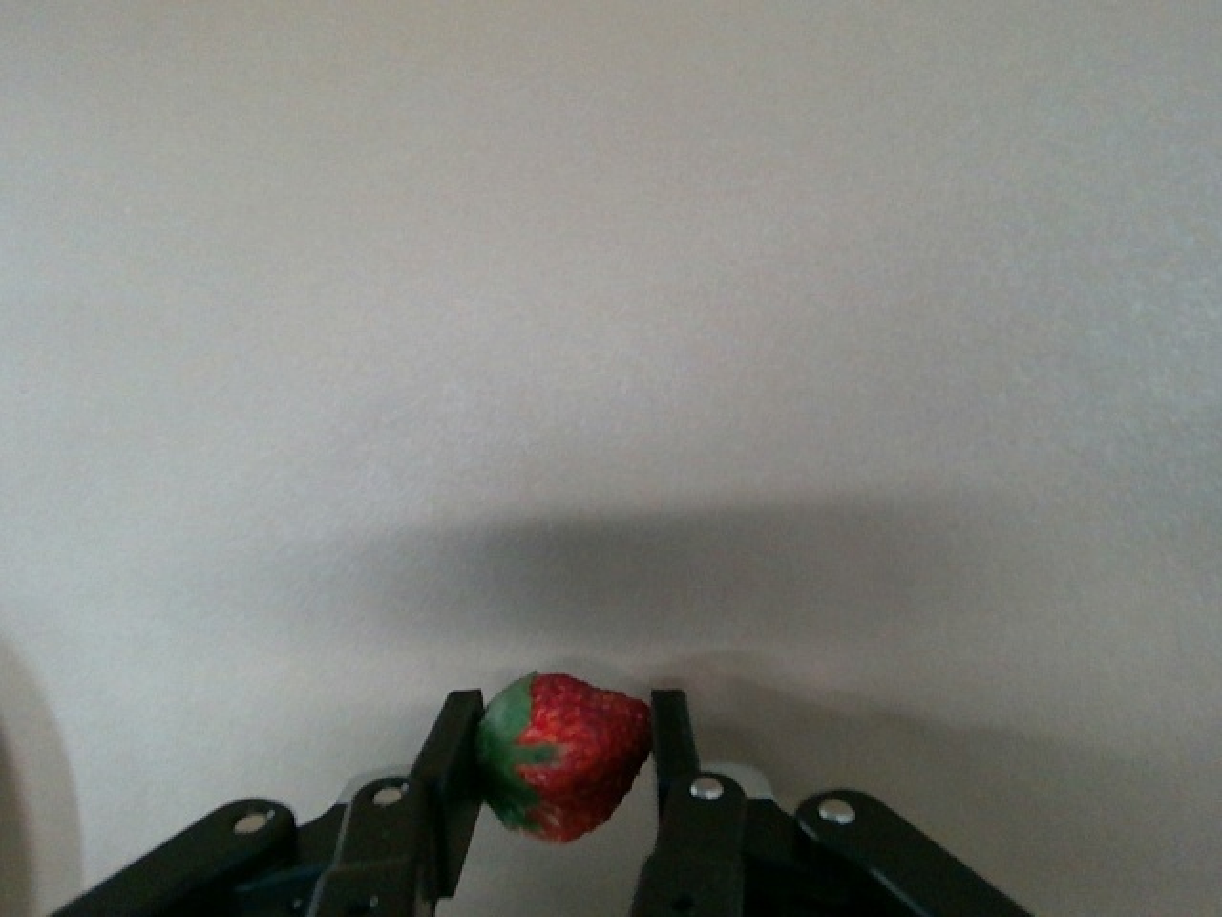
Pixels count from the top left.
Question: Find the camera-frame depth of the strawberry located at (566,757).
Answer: 13.7 cm

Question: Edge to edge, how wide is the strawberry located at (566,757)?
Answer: 3.2 cm

